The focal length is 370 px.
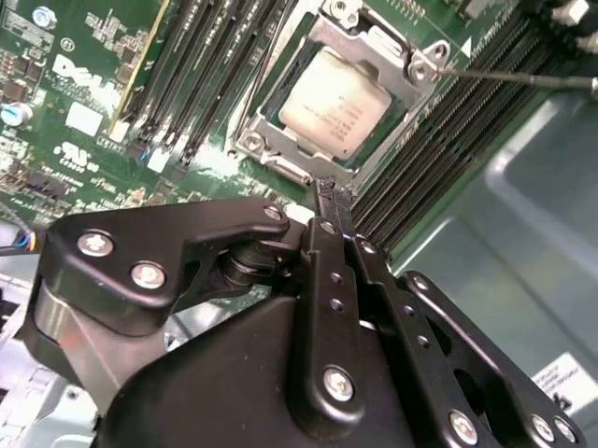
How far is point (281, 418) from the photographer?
0.199ft

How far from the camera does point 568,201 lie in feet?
0.524

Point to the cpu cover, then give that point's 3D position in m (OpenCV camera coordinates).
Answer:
(374, 49), at (0.034, -0.076, 0.162)

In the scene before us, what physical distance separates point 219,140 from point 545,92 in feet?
0.543

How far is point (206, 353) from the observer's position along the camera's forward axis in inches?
2.58

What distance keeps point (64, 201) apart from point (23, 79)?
2.37 inches

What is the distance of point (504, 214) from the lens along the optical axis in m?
0.180

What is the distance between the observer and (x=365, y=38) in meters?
0.159

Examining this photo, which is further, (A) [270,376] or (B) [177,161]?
(B) [177,161]

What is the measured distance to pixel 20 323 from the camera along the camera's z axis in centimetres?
22.1

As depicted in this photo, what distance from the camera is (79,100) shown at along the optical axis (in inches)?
6.56

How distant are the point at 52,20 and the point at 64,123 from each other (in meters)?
0.044

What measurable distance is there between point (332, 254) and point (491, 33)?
137 millimetres

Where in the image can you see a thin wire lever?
(523, 76)

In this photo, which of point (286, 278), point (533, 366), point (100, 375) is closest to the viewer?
point (100, 375)

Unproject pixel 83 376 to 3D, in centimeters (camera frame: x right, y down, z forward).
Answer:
(-3.9, 2.8, 6.7)

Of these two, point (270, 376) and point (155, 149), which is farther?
point (155, 149)

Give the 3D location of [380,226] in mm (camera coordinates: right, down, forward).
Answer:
(48, 3, 214)

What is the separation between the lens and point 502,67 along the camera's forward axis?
17.5 centimetres
